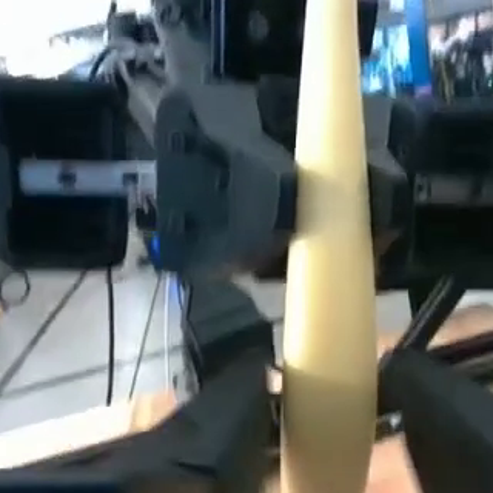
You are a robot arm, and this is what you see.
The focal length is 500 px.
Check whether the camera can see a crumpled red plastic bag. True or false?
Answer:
False
